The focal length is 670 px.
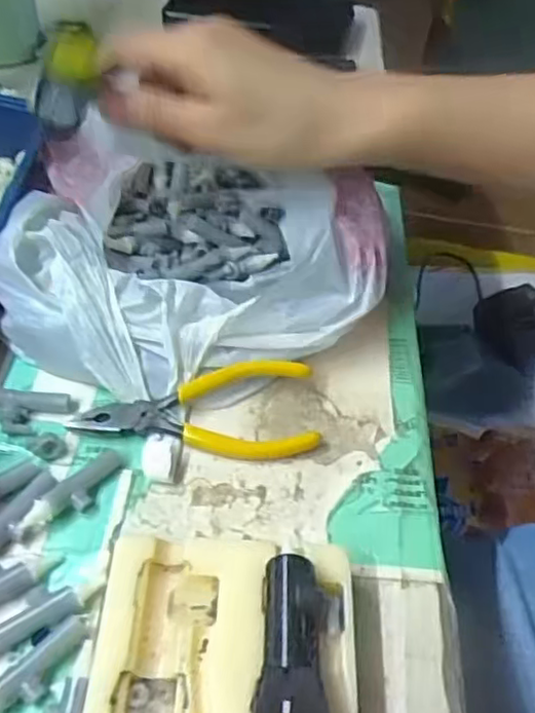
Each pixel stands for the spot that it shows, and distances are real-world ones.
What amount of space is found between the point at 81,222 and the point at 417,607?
24.7 centimetres

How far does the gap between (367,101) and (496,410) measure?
440 mm

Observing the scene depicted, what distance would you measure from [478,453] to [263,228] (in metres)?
0.41

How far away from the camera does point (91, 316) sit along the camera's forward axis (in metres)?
0.32

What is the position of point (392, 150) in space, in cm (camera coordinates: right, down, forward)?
(5.8, -9.5, 31.1)

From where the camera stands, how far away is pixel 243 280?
35.7 centimetres

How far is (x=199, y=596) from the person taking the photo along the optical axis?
252 millimetres

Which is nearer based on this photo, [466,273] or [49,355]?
[49,355]

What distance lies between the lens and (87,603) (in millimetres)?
254

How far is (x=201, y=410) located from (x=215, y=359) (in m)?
0.03

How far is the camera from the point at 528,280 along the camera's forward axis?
803mm

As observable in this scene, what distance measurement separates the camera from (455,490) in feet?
2.42

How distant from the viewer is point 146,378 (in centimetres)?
32.1

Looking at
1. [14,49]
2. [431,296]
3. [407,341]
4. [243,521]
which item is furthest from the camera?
[431,296]

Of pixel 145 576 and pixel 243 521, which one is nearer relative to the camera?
pixel 145 576

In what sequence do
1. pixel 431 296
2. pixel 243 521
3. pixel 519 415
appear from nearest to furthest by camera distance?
pixel 243 521 < pixel 519 415 < pixel 431 296

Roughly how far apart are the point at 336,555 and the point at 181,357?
0.390 ft

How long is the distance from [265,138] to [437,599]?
20.7 cm

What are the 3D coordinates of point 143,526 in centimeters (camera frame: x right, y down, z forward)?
(-5.2, 7.1, 28.3)

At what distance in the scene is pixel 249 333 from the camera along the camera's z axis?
0.33m

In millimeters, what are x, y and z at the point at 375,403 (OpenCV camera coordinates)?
(53, 23, 332)

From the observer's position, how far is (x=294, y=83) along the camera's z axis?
0.30 meters

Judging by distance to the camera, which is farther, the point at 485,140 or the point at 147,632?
the point at 485,140
